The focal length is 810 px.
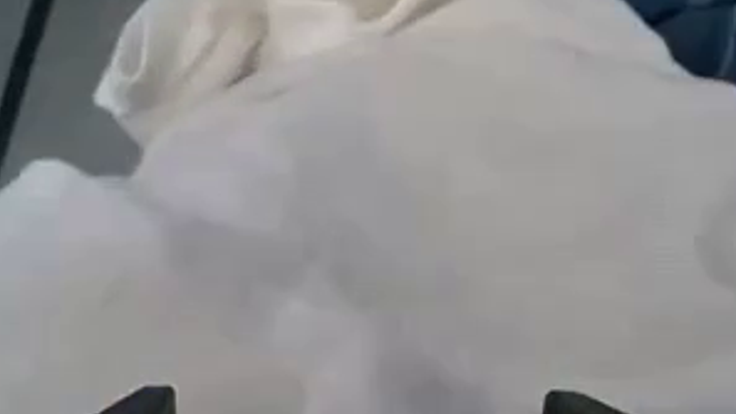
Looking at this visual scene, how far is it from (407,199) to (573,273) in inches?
1.24

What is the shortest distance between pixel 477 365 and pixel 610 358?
2.0 cm

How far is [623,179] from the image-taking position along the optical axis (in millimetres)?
147

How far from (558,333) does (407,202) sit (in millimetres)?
36

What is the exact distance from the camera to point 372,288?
0.137 meters

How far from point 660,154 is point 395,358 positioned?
0.061 m

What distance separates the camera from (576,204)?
145mm

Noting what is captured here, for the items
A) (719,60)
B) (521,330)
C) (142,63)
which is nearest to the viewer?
(521,330)

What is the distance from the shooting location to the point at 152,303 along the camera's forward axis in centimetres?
13.2

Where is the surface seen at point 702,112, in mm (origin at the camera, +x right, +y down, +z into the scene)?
(59, -16, 155)

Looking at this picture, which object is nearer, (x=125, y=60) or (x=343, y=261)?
(x=343, y=261)

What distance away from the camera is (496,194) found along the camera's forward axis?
14.8cm

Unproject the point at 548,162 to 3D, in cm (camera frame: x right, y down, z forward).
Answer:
(3.2, -0.8, 15.1)

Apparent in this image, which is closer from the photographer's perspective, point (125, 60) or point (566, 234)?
point (566, 234)

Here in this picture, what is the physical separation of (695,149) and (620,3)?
0.061m

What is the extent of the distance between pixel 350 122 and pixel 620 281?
57mm

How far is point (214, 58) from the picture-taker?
0.346 meters

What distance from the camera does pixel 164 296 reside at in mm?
133

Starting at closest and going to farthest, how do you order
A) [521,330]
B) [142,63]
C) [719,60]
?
[521,330], [719,60], [142,63]

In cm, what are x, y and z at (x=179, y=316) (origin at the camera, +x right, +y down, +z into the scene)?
(-3.2, 1.8, 13.1)

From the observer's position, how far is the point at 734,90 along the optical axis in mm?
157

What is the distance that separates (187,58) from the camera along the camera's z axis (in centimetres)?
34.2

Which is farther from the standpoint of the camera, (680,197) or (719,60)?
(719,60)
